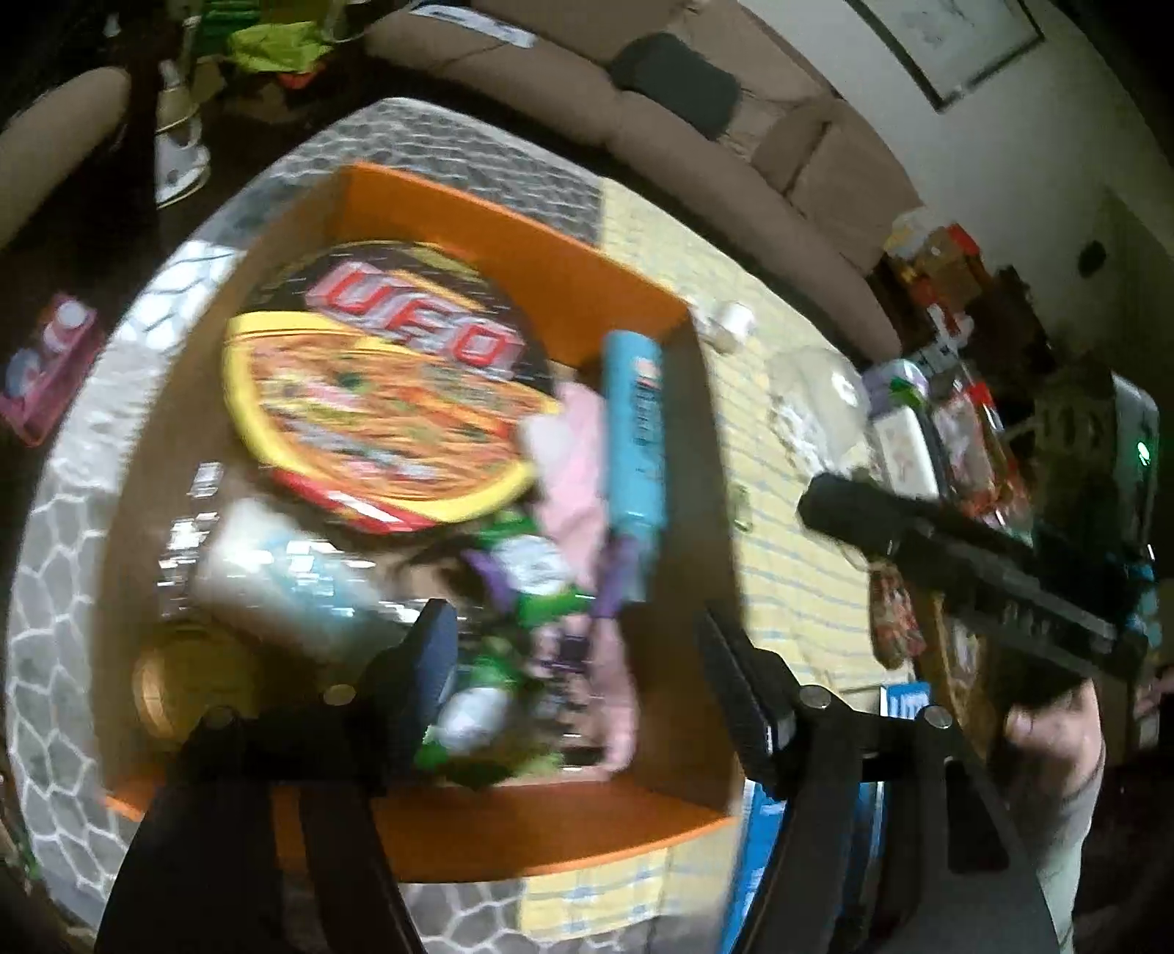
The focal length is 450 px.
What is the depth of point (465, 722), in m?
0.158
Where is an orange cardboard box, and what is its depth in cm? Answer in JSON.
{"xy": [514, 228], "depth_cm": 22.3}
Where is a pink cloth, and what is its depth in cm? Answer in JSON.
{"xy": [573, 456], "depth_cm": 22.8}
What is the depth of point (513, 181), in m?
0.396
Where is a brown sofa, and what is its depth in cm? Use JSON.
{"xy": [661, 111], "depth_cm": 88.3}
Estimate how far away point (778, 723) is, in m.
0.073
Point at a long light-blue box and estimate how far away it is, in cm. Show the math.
Pixel: (635, 441)
Edges: (603, 474), (666, 477)
Size in pixels = √((666 - 603)² + (477 - 474)²) = 63 px
Physical size ≈ 3.6 cm
Depth = focal length × physical size / size in pixels = 450 × 3.6 / 63 = 25.7 cm
